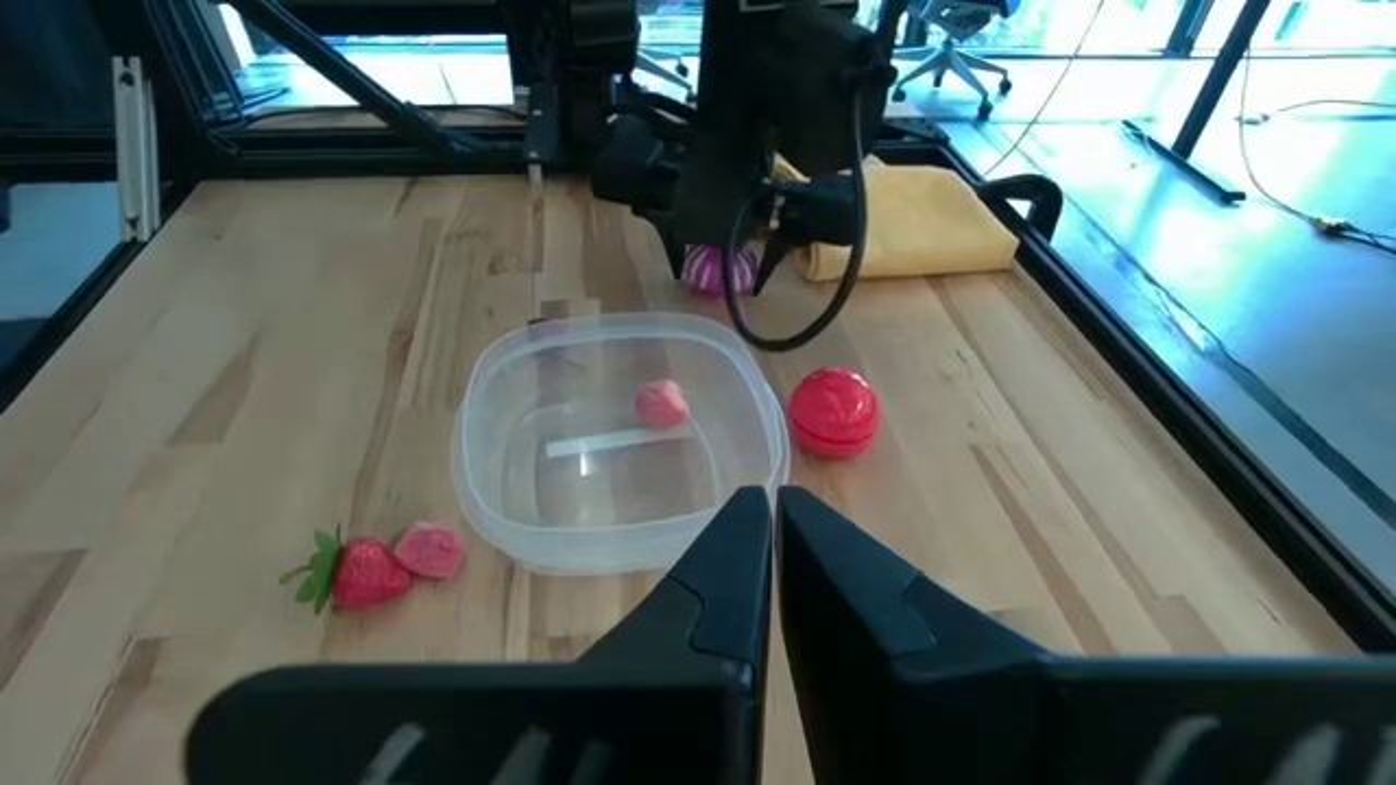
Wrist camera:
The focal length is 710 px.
[request] Where should a robot be, left or right of the fruit seen at (428,548), to push it away from the side edge of the picture it's nearest?
[reply] left
[request] If the left half of the photo were blacked out, could you still see the strawberry seen at (352,570)?
[reply] no
